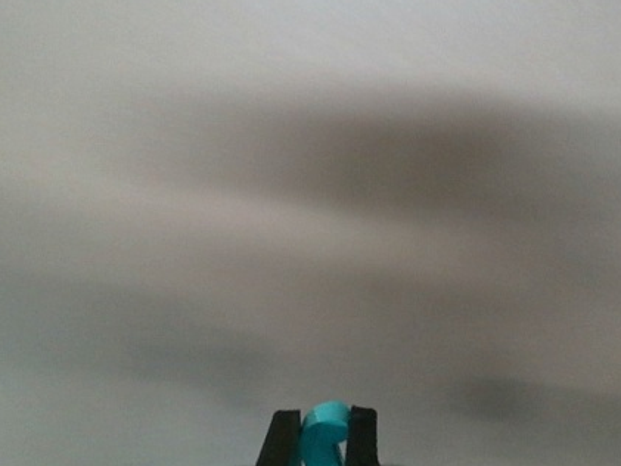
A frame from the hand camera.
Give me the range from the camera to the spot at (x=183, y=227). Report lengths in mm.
Estimated at 184 mm.

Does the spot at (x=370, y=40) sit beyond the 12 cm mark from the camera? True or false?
true

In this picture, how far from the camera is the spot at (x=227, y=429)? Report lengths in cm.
Looks like 21.0 cm.

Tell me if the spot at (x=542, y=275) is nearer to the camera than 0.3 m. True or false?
true

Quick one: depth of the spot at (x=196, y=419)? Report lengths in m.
Estimated at 0.210 m.

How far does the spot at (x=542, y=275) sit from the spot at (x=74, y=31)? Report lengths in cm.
15.6 cm or so.

